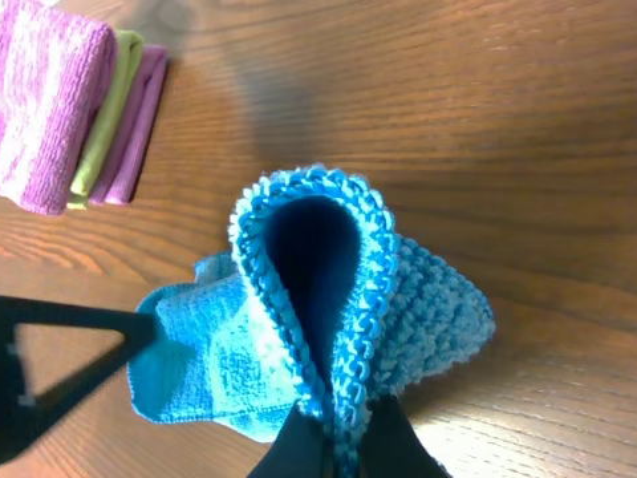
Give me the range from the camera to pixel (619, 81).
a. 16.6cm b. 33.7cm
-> a
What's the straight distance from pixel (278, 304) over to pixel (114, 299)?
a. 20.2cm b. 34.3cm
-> b
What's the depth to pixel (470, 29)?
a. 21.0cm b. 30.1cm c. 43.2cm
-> a
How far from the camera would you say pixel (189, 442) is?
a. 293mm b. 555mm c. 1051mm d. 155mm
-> a
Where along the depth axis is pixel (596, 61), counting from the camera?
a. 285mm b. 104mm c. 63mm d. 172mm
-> d
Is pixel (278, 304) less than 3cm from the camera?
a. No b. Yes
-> a
